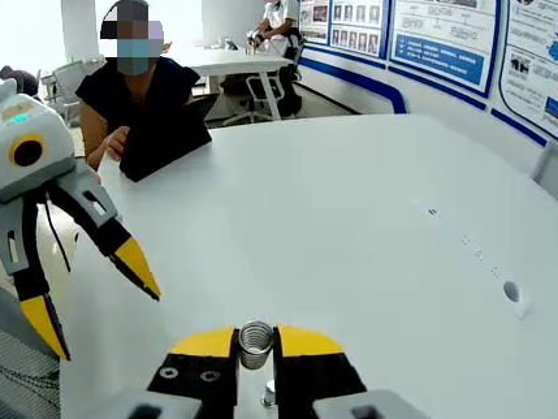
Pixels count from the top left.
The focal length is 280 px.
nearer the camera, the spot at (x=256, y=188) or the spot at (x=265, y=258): The spot at (x=265, y=258)
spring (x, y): (x=254, y=342)
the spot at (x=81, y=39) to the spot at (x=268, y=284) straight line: 473.4 centimetres
